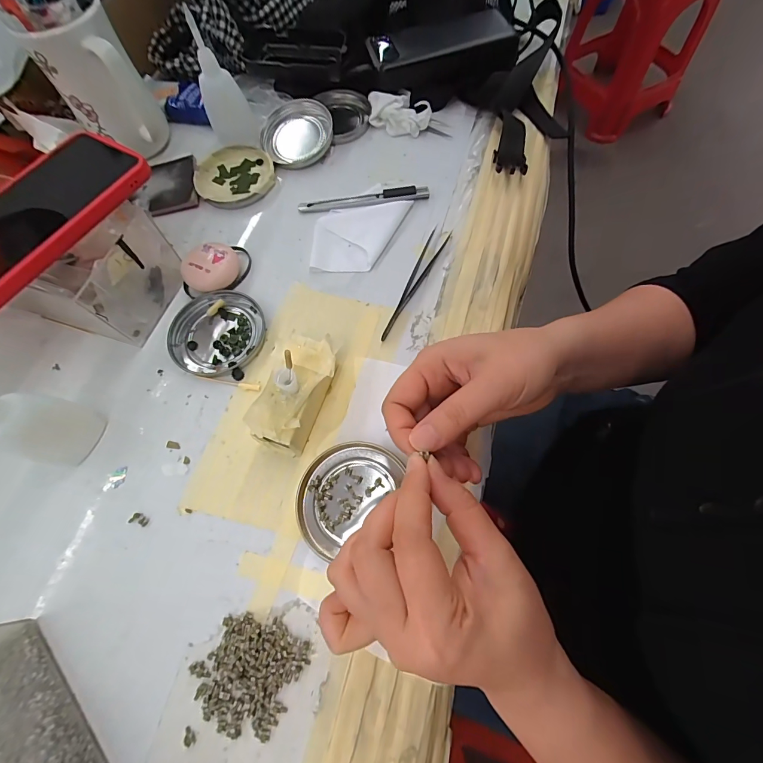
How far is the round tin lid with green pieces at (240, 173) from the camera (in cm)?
38.1
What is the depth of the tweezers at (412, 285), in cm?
32.1
